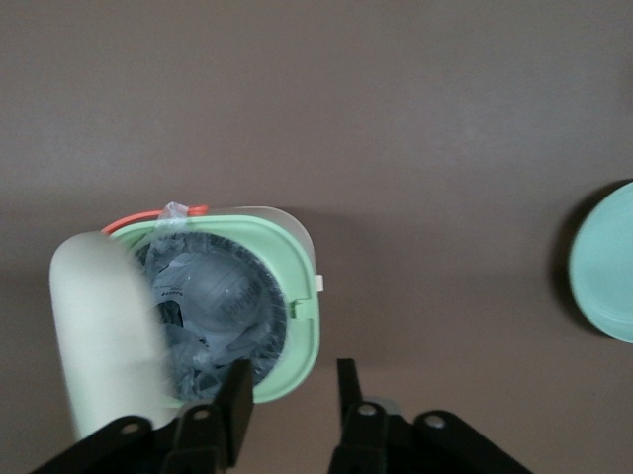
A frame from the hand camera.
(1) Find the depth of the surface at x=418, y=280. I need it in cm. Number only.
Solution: 46.8
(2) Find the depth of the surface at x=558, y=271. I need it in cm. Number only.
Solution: 46.1
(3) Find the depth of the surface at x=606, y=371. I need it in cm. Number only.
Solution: 48.1
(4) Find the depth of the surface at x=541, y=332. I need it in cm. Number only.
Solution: 47.4
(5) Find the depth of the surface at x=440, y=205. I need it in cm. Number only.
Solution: 45.3
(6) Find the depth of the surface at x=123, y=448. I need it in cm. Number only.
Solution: 9.4
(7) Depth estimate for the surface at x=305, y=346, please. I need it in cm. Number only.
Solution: 32.0
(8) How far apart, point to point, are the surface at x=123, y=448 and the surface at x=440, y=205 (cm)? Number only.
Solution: 41.7
